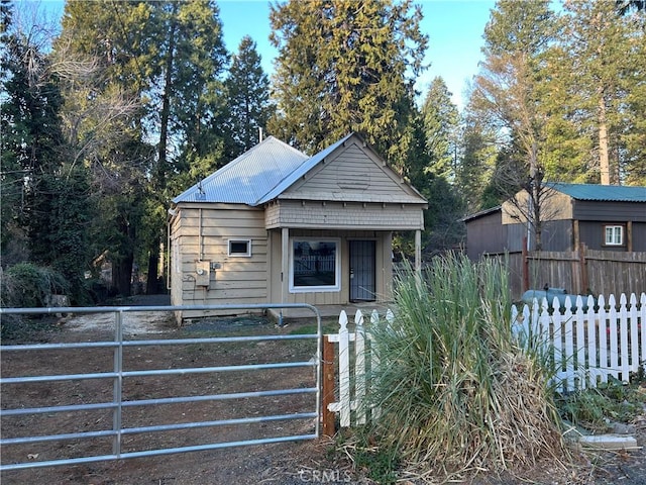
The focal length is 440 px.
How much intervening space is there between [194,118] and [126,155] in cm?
449

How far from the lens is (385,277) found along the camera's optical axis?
42.5ft

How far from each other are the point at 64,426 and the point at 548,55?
3060cm

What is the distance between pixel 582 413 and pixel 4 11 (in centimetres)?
1633

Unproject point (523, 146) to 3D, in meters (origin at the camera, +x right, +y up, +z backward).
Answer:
(12.49, 6.01, -27.30)

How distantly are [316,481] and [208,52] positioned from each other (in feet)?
88.6

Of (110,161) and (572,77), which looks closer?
(110,161)

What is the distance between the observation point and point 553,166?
2652 cm

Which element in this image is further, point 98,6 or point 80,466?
point 98,6

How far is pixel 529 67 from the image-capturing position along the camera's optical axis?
2866 centimetres

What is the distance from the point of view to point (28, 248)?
14430mm

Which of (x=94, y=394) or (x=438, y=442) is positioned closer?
(x=438, y=442)

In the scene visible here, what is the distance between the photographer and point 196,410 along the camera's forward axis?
4.39 metres

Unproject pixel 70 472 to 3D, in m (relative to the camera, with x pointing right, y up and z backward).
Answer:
(-1.81, -1.64, -3.14)

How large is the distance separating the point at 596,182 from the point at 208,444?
30.4 m

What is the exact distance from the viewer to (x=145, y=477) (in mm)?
2951

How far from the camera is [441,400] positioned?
298 centimetres

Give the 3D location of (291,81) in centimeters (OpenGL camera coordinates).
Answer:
(-178, 900, -2450)

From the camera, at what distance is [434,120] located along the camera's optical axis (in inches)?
1394

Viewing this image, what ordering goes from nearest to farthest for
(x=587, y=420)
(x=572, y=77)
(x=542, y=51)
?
1. (x=587, y=420)
2. (x=572, y=77)
3. (x=542, y=51)

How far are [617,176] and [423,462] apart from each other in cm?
3054

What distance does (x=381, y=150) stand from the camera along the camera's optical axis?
2286cm

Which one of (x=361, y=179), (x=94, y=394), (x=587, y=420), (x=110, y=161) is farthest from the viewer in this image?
(x=110, y=161)
